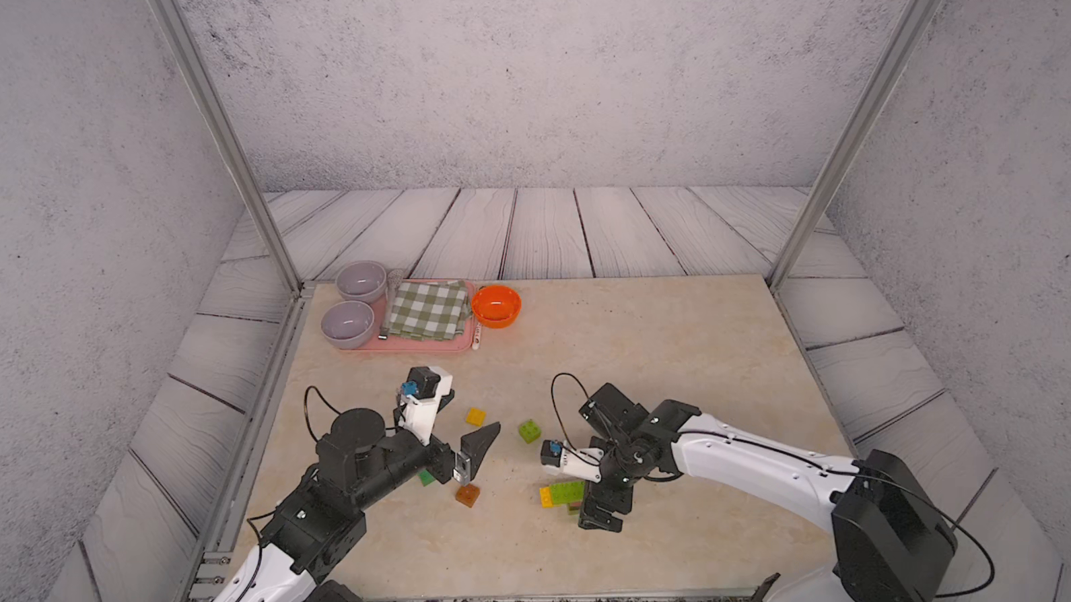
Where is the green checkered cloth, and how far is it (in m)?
(437, 310), 1.166 m
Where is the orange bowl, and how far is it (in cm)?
(499, 306), 114.4 cm
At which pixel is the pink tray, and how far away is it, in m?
(382, 341), 1.114 m
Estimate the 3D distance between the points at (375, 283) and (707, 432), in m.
0.84
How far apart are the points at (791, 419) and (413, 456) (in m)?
0.77
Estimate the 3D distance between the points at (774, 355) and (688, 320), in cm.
19.1
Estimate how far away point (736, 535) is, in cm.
85.1
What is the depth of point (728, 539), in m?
0.85
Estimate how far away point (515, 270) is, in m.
1.25
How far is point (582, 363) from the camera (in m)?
1.08
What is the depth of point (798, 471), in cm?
49.2
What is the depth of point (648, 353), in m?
1.10
